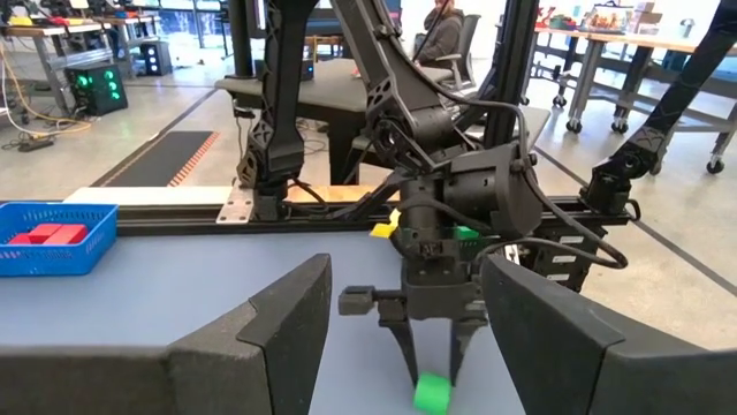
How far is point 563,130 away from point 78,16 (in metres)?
5.38

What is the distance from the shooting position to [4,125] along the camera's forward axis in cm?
333.6

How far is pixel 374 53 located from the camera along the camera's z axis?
339 mm

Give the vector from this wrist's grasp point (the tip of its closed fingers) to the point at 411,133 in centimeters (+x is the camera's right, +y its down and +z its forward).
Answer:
(2.5, -8.6, 21.4)

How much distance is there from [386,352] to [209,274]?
0.874 ft

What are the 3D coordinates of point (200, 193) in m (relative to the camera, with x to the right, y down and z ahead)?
(-0.316, -0.033, 0.688)

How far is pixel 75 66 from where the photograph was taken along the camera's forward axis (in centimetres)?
383.1

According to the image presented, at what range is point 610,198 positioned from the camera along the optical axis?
0.64 meters

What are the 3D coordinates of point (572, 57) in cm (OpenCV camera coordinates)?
(210.4, -160.7, 386.2)

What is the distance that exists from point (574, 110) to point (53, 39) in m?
5.38

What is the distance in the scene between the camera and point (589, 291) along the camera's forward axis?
1.68m

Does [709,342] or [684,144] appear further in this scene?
[684,144]

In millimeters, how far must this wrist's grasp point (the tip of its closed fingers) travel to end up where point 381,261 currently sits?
442

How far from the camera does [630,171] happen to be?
0.60 m

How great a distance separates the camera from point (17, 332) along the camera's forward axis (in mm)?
407

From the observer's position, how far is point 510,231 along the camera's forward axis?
28.0cm

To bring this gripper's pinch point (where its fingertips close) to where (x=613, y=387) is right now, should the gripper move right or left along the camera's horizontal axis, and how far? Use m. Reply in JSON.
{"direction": "right", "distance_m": 0.027}

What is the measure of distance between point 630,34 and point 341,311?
4188 mm

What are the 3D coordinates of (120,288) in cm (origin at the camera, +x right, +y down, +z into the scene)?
(-32.2, 10.0, 47.3)

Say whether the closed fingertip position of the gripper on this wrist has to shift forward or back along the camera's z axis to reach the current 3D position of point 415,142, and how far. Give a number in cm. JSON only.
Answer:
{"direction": "forward", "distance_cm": 21.4}

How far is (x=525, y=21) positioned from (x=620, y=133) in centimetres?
402.9

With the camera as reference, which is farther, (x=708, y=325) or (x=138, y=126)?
(x=138, y=126)

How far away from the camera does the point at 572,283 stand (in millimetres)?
699

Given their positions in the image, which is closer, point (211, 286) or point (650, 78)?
point (211, 286)

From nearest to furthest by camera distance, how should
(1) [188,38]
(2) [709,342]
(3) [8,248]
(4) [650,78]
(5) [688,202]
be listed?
(3) [8,248], (2) [709,342], (5) [688,202], (4) [650,78], (1) [188,38]

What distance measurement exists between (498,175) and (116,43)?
19.635 ft

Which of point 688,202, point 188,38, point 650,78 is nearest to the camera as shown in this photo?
point 688,202
